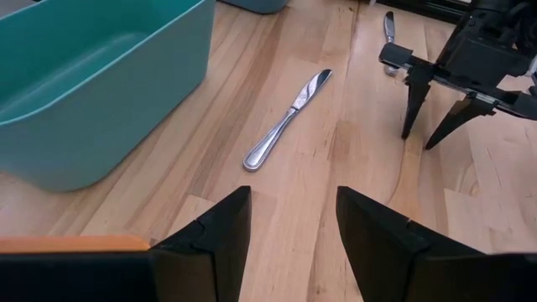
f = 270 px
(1) If the gripper moved a little to the right in this view, would it get closer to the blade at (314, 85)?
Solution: Yes.
(2) In a left-to-right scan of the image, is the teal bin at (120, 84) met after or before the midpoint?
Solution: Before.
(3) Would a sideways shift to the camera's left take the gripper toward or away from the blade?
Solution: Away from.
(4) Of the two sideways gaps around the teal bin at (120, 84), is the gap to the left border the smaller one?
Solution: Yes.
